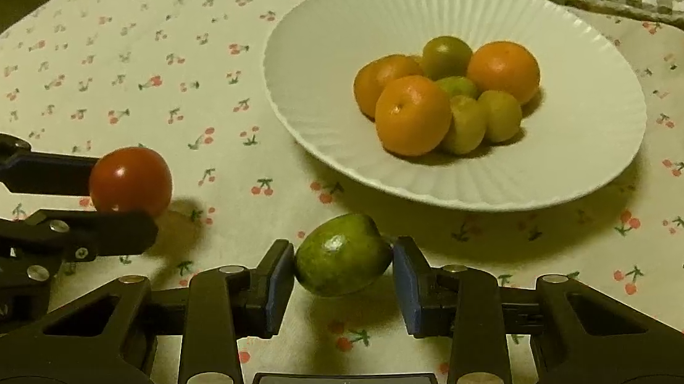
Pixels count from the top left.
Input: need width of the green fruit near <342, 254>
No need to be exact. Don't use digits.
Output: Three centimetres
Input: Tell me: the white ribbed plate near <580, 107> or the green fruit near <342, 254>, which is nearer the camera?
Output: The green fruit
